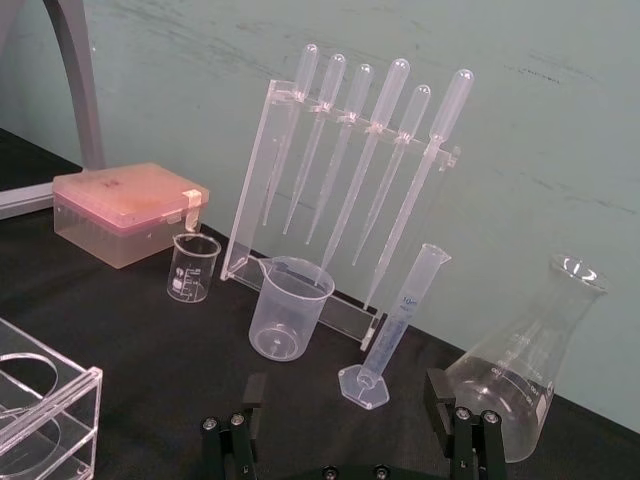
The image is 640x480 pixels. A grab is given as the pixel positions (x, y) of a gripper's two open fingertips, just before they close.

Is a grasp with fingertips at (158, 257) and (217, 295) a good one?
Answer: Yes

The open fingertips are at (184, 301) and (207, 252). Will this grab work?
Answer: No

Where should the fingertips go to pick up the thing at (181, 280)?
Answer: [[155, 264], [227, 281]]

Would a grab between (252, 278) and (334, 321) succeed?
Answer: Yes

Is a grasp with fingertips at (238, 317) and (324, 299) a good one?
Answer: No

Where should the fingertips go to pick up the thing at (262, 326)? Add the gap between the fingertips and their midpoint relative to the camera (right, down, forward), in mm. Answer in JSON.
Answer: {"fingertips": [[237, 288], [334, 321]], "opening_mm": 82, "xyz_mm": [-31, 47, 318]}

